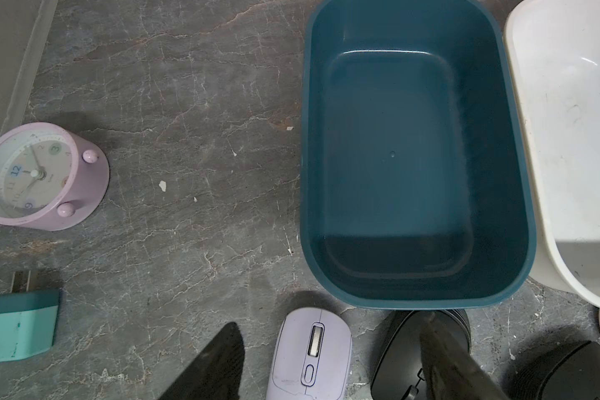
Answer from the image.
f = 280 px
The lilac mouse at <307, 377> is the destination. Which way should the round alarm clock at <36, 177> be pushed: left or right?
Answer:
right
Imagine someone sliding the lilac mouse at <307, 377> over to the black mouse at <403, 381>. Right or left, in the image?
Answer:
right
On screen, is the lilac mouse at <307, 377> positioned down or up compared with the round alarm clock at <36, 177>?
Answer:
down
